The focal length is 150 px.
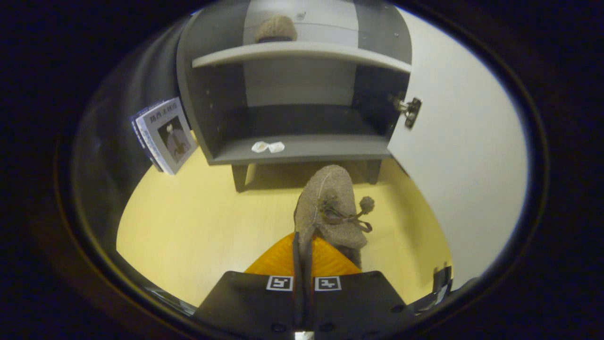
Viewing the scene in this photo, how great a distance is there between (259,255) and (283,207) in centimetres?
11.8

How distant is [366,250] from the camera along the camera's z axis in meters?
0.226

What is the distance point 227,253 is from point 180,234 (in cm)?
12.5

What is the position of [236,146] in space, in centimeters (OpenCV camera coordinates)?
(-12.2, -6.0, 24.8)

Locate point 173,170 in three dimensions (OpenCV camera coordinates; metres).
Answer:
(-0.404, -0.021, 0.345)

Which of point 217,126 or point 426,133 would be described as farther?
point 217,126

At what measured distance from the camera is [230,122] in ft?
0.955

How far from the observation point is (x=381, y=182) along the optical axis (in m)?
0.349

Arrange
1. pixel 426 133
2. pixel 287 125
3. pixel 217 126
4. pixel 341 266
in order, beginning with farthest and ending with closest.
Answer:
pixel 287 125 → pixel 217 126 → pixel 426 133 → pixel 341 266

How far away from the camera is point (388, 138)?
285mm

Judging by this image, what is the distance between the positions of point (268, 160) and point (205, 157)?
110 mm

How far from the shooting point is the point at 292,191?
1.065 feet

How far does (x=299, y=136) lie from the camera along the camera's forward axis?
0.275 metres

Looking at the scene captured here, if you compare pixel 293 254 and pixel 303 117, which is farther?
pixel 303 117

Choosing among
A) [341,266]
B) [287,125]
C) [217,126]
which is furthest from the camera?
[287,125]

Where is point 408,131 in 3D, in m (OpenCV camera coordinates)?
(0.160, -0.081, 0.193)

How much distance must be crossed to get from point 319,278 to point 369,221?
0.239m

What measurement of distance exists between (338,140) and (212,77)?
267 mm

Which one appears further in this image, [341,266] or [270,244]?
[270,244]

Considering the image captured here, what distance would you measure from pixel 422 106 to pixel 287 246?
0.256 metres

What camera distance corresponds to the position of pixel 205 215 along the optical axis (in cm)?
26.7

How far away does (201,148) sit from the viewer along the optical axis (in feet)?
0.672

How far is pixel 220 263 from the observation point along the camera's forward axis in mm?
199
